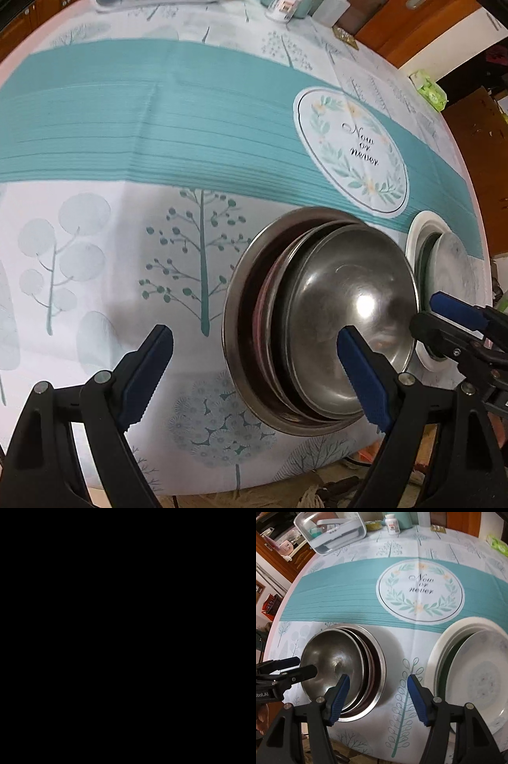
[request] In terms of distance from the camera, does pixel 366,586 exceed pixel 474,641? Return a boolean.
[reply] true
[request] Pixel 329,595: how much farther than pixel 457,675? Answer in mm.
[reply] 139
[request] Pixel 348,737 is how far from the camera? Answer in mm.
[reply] 162
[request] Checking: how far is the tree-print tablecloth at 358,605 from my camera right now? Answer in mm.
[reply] 253
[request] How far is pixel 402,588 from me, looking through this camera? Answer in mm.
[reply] 242
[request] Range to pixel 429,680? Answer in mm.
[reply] 156
